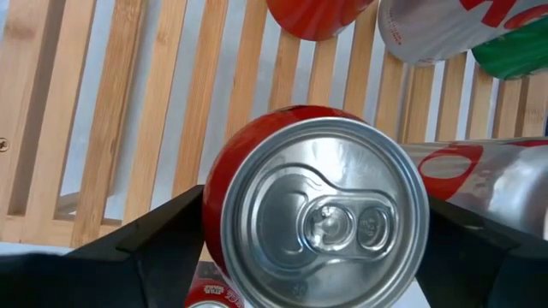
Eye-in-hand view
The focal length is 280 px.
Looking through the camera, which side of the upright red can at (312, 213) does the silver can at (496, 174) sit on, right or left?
right

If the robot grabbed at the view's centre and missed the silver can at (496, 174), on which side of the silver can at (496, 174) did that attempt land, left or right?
left

